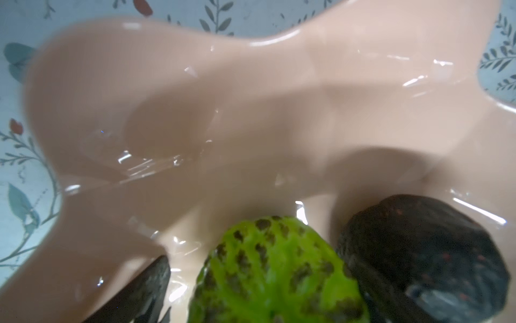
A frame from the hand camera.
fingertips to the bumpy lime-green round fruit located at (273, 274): 3.1 centimeters
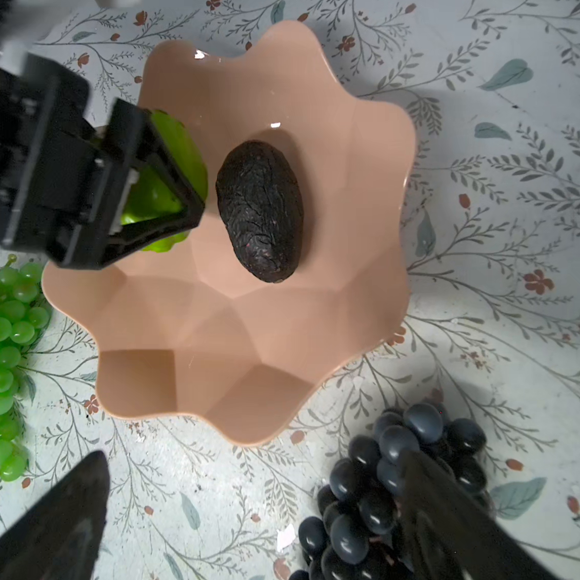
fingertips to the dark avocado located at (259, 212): 14.8 centimeters
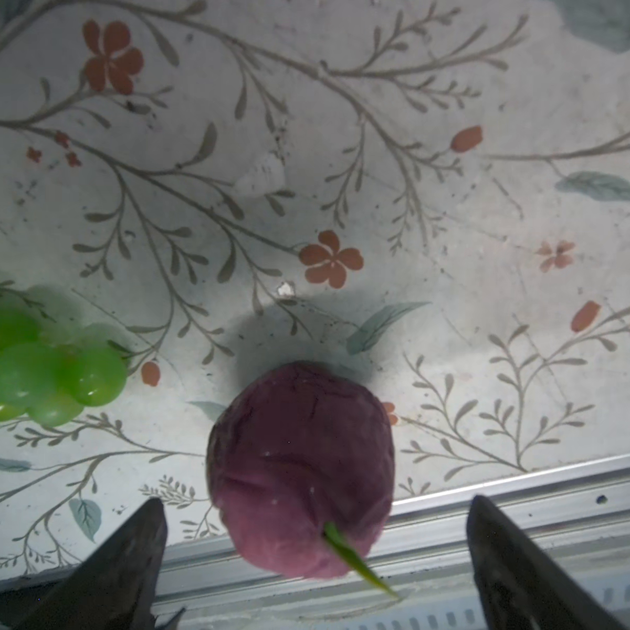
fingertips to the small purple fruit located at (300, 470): 1.6 centimeters
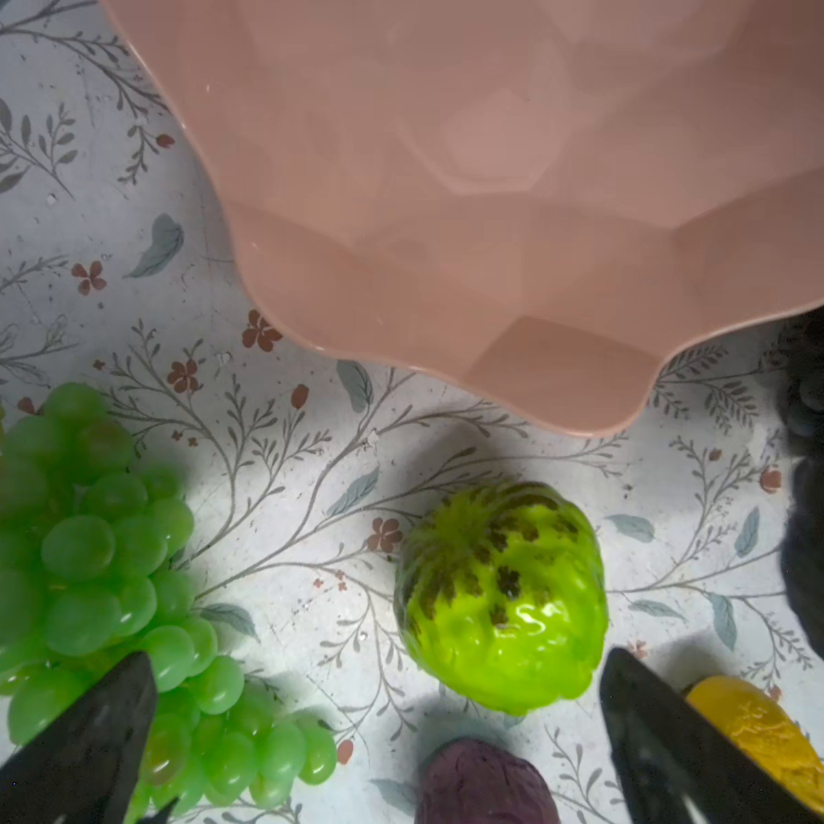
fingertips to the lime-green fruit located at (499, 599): 5.6 centimeters
